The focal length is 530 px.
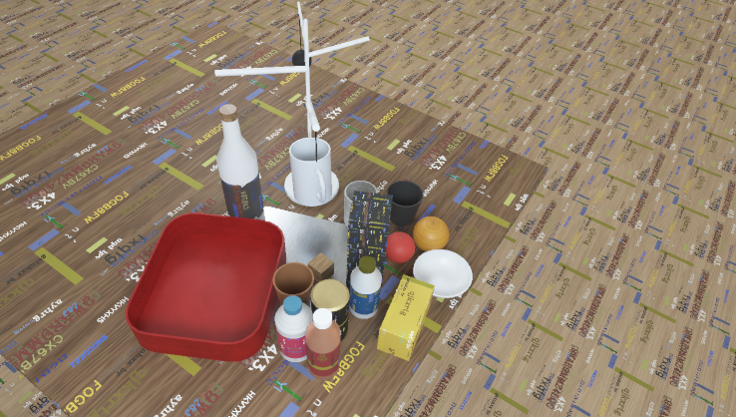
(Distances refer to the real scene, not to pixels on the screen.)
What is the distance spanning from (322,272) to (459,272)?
0.919ft

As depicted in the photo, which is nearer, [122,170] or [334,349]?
[334,349]

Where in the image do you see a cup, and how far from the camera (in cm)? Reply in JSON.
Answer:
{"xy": [293, 281], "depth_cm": 99.4}

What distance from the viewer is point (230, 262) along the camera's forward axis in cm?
107.4

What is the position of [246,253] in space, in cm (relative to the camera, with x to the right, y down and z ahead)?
(-25.1, 9.4, 109.1)

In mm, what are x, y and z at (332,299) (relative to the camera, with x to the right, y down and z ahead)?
(-60, 154, 888)

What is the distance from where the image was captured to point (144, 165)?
1261 mm

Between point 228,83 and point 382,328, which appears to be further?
point 228,83

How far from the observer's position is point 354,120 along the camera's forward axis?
1.42 metres

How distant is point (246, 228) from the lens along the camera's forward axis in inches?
43.17

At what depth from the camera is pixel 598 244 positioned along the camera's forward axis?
223.0 centimetres

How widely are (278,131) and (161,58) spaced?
0.49 meters

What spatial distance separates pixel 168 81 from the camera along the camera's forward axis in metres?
1.49

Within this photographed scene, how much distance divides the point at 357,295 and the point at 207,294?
0.30 m

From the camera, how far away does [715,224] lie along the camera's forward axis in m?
2.34

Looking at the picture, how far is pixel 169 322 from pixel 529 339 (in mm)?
1359

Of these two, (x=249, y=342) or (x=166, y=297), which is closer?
(x=249, y=342)

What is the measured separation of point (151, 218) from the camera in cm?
114.9

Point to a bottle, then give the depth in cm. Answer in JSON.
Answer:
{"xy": [365, 288], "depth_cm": 93.5}
